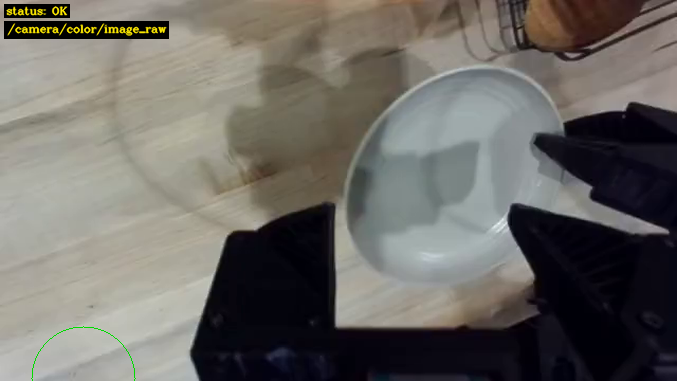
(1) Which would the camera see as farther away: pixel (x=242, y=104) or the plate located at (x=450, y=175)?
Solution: pixel (x=242, y=104)
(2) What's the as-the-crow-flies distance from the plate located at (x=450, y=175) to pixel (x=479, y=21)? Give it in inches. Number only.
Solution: 10.7
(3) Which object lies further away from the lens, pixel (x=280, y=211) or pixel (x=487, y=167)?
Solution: pixel (x=280, y=211)
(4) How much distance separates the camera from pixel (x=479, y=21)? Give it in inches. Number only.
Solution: 18.2
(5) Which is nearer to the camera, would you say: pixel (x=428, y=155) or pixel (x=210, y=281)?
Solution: pixel (x=428, y=155)
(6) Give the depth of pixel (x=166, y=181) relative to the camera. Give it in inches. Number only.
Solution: 16.8
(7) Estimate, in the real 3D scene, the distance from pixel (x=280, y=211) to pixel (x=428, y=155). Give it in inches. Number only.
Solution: 9.3
